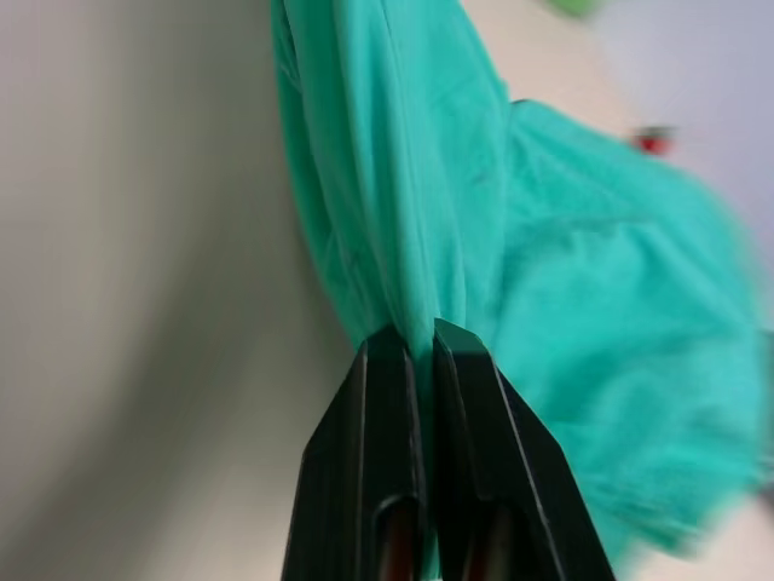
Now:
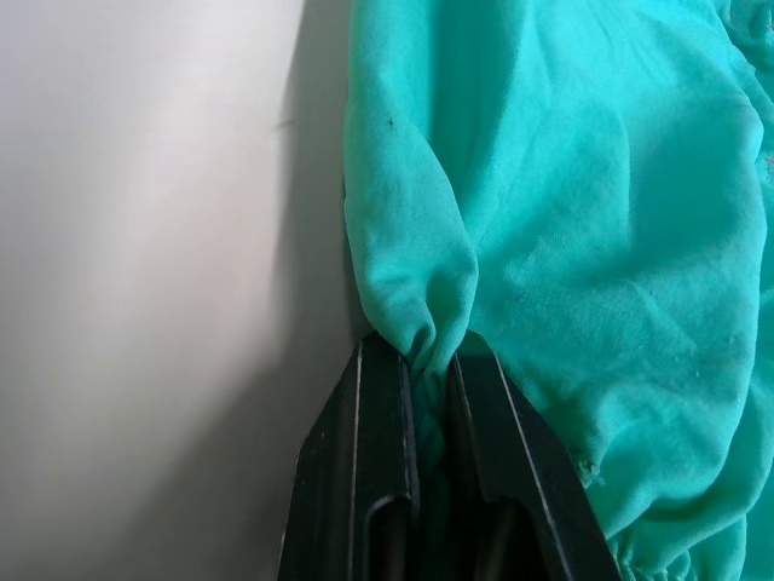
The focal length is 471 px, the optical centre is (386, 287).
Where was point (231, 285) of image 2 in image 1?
out of view
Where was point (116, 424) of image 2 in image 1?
out of view
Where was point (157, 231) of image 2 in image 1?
out of view
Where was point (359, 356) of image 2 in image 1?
on the gripper
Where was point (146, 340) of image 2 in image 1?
out of view
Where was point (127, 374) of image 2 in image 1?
out of view
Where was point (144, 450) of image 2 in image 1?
out of view
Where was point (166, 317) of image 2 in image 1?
out of view
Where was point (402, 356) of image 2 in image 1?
on the gripper
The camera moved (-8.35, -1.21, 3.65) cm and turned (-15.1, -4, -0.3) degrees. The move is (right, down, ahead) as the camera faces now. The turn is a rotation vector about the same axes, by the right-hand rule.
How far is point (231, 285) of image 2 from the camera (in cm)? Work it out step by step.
Match in image 1: out of view, so can't triangulate
Depth ≈ 8.9 cm
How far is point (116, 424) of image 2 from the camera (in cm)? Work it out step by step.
Match in image 1: out of view, so can't triangulate
Depth ≈ 7.6 cm
